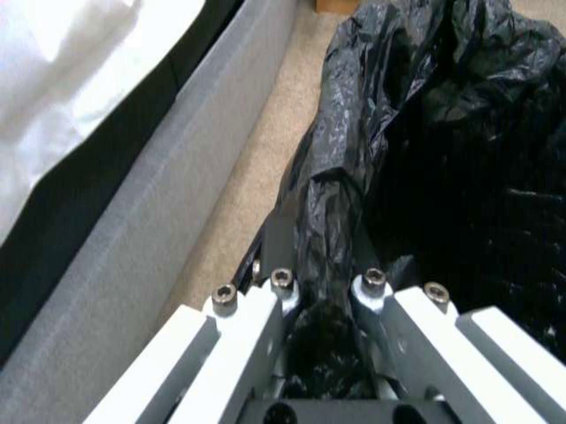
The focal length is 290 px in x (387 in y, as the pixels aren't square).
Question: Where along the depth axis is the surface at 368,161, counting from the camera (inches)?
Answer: 5 inches

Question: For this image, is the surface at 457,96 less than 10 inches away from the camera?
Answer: Yep

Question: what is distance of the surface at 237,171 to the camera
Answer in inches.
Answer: 24 inches

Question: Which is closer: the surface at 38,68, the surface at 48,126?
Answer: The surface at 38,68

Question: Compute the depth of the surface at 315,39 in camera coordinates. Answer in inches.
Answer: 34 inches

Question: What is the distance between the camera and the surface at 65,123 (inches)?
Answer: 9 inches

